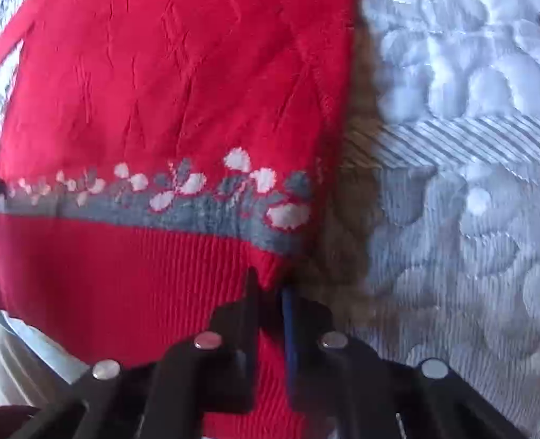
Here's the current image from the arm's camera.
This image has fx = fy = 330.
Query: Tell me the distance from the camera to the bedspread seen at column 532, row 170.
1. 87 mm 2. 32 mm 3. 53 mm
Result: 1. 87 mm
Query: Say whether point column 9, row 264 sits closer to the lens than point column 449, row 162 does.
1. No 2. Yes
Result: 1. No
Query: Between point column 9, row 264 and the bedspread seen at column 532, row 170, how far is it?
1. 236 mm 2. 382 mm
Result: 2. 382 mm
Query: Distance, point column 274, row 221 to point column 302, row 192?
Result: 14 mm
